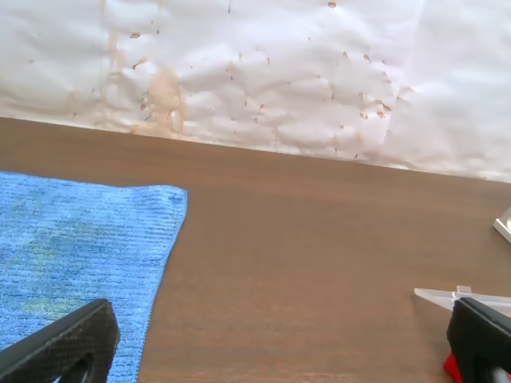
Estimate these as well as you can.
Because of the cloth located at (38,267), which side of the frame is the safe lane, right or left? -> Right.
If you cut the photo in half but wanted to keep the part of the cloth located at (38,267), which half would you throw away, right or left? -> Right.
